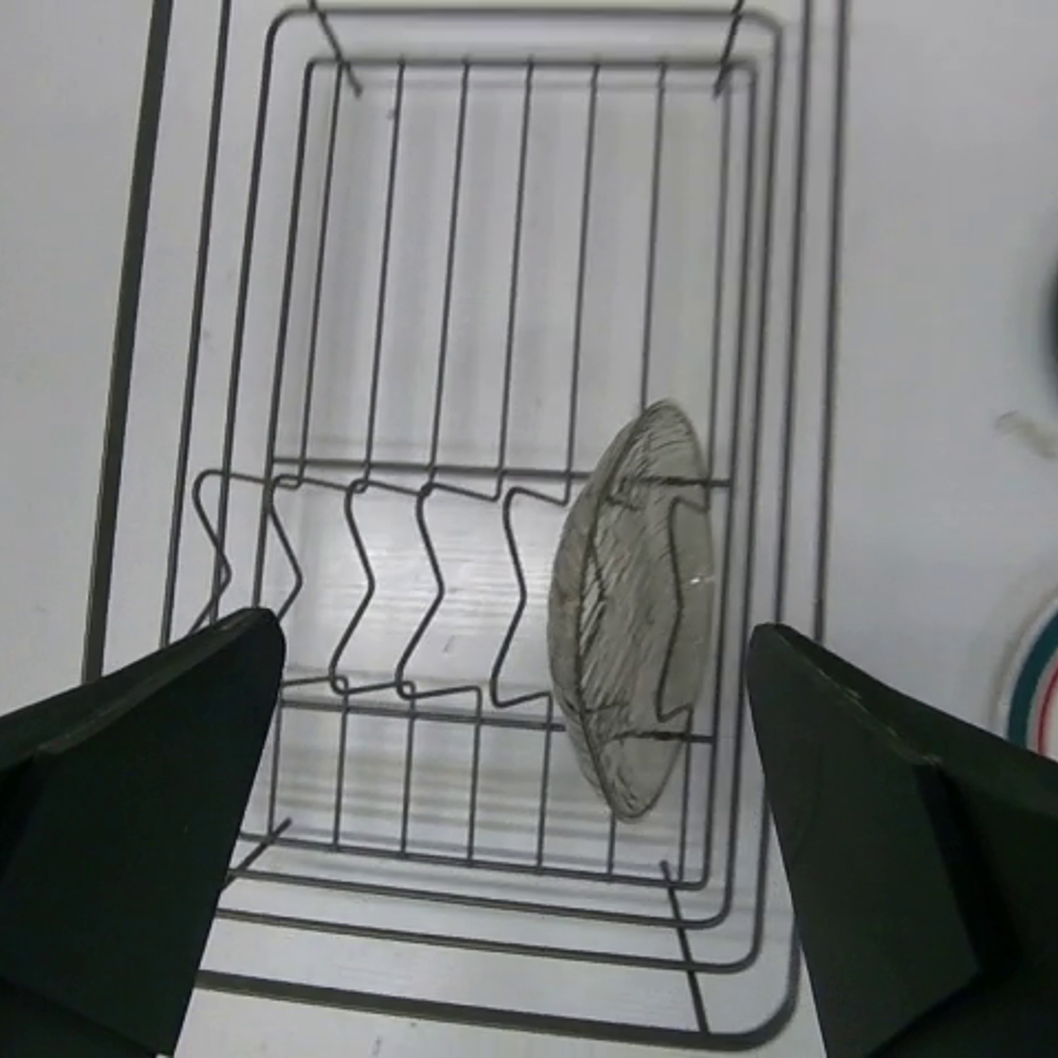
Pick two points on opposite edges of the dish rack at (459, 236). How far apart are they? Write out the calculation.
Actual span ≈ 32.2 cm
Opposite edges: (99, 517), (780, 526)
Apparent span = √((780 - 99)² + (526 - 517)²) = 681 px
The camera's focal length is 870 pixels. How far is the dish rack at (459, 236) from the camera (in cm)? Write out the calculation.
Distance = focal length × actual span / apparent span = 870 × 32.2 / 681 = 41.1 cm
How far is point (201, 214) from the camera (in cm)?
42.6
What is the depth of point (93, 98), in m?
0.438
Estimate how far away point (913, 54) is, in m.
0.401
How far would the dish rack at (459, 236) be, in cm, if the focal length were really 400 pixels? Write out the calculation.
Distance = focal length × actual span / apparent span = 400 × 32.2 / 681 = 18.9 cm
